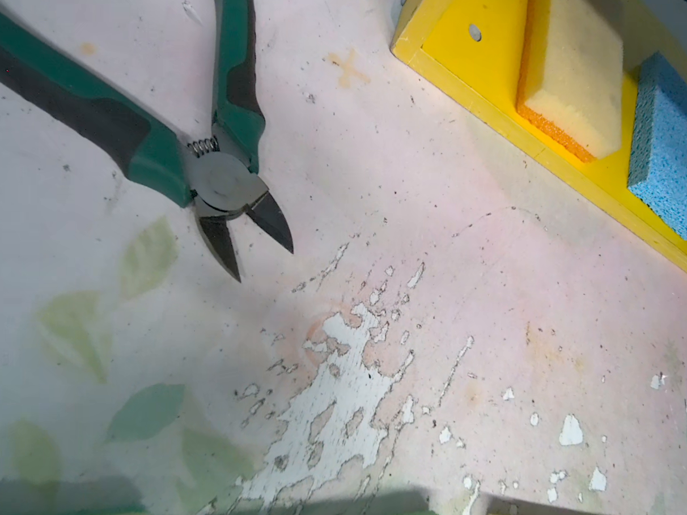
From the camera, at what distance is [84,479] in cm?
12.3

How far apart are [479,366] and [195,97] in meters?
0.18

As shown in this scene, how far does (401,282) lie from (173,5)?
0.490 ft

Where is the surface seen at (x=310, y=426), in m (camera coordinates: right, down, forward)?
(-0.014, 0.068, 0.155)

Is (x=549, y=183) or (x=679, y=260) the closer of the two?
(x=549, y=183)

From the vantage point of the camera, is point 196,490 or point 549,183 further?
point 549,183

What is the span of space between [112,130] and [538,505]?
0.25m

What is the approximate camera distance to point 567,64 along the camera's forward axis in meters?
0.23

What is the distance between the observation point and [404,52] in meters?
0.23

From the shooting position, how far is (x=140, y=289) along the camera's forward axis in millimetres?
147

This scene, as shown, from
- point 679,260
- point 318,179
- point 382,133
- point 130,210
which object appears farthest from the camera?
point 679,260

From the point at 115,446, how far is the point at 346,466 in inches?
3.44

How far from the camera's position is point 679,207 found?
270 mm

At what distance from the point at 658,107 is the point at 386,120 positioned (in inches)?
8.87

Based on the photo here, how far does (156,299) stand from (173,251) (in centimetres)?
1.9

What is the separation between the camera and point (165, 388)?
0.14 m

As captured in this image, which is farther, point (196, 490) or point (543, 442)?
point (543, 442)

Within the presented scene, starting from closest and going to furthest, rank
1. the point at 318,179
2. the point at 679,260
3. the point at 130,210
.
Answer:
the point at 130,210 < the point at 318,179 < the point at 679,260

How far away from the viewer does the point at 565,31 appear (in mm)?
242

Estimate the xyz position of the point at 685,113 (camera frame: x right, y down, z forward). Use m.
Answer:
(0.269, -0.104, 0.303)

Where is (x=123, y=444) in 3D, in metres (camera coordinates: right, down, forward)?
(-0.076, 0.061, 0.130)

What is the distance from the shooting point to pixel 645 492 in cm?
22.3

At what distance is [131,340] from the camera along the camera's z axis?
0.462 feet
